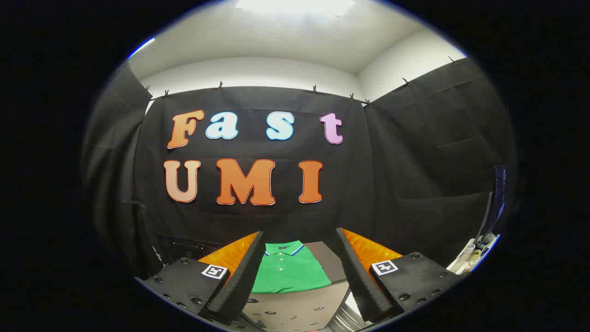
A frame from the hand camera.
Operator: Please tell me the depth of the spot at pixel <225, 158> as seen from the camera.
Robot: 89.7 cm.
Operator: What's the difference between how far the spot at pixel <259, 94> is and how far the spot at pixel <224, 201> is from the camera?
Robot: 18.3 cm.
Operator: distance from camera to the spot at pixel <191, 100>?
Robot: 88.9 cm.
Operator: Along the viewing direction, how far away is the spot at pixel <422, 157>?
Robot: 77.9 cm.
Operator: At what distance from the camera does the spot at pixel <270, 102> appear?
Robot: 104.9 cm.
